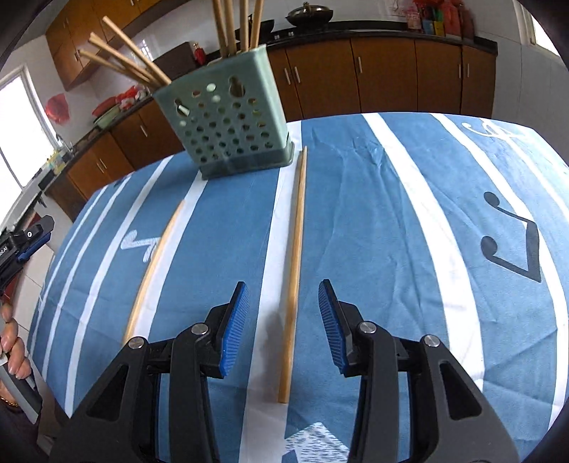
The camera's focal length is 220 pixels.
Input: How far away does the spot at <137, 102> sit from the point where this was shot?
Output: The camera is 1465 mm from the spot at <137, 102>.
Input: Which has the lower depth value, the spot at <209, 352> or the spot at <234, 135>?
Output: That would be the spot at <209, 352>.
Input: How far back from the lens is the spot at <121, 109>?
Output: Maybe 1441 mm.
Input: Compared with the spot at <228, 357>, is the spot at <158, 72> farther from the camera?
Output: Yes
Input: how far away is the spot at <143, 296> from the camera in this shot
Output: About 181 mm from the camera.
